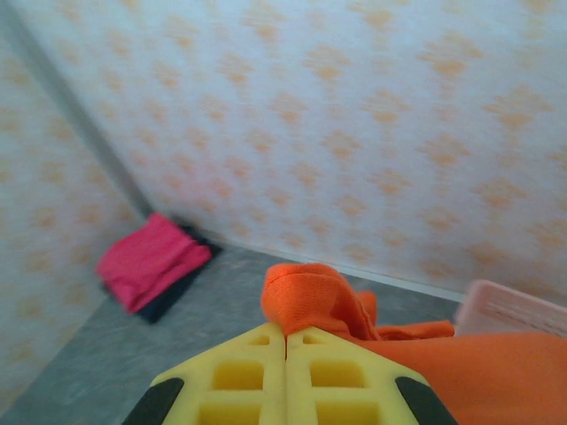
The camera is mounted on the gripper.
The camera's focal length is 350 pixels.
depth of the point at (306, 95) 18.8 in
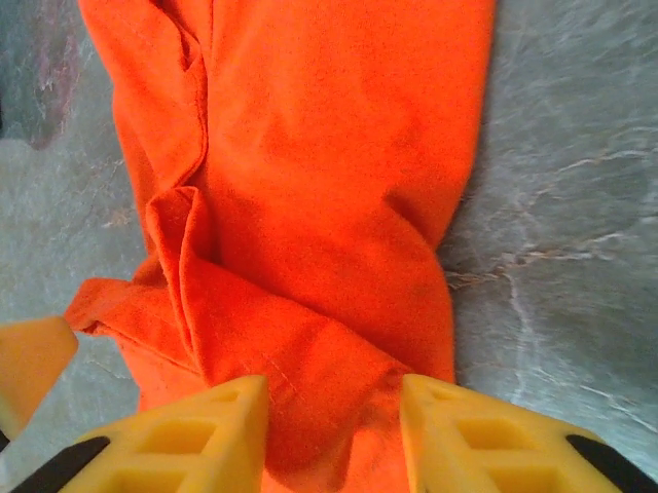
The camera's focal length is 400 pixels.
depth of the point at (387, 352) 4.4 in
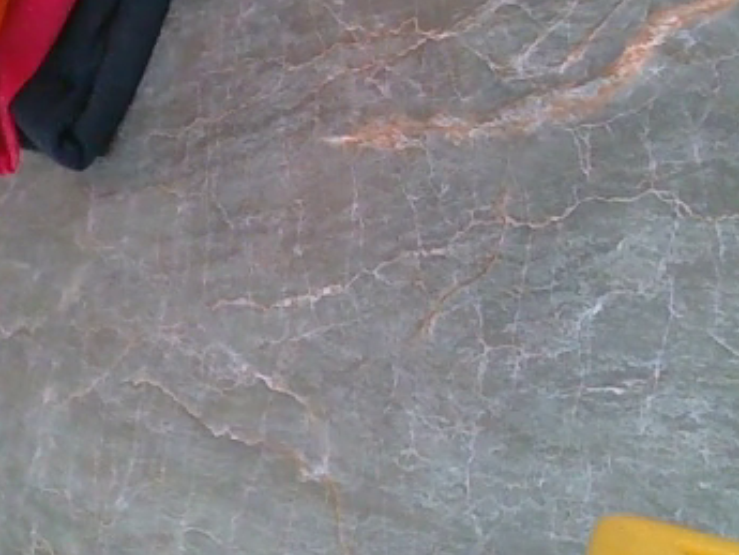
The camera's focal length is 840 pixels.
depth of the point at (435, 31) 9.9 in
